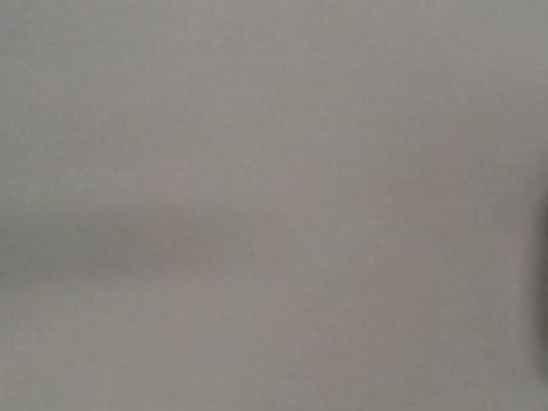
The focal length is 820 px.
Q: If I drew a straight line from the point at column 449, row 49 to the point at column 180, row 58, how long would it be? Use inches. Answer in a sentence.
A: The point at column 180, row 58 lies at a distance from the point at column 449, row 49 of about 4.2 in.
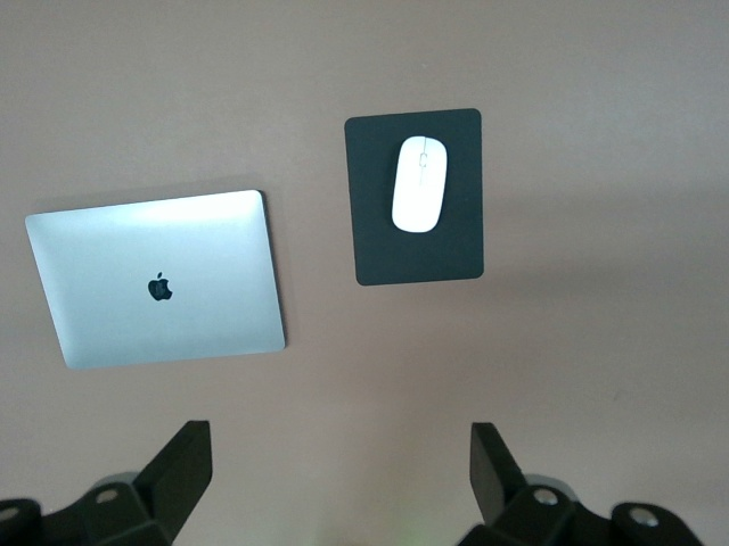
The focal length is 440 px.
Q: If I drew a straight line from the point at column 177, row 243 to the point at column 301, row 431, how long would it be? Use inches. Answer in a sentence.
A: The point at column 301, row 431 lies at a distance from the point at column 177, row 243 of about 12.2 in.
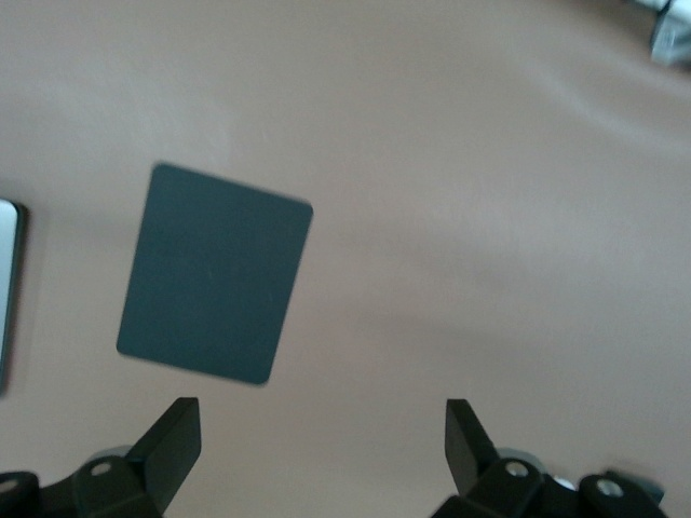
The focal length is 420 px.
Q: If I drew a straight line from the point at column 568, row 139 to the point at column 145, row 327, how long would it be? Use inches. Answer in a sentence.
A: The point at column 145, row 327 lies at a distance from the point at column 568, row 139 of about 19.4 in.
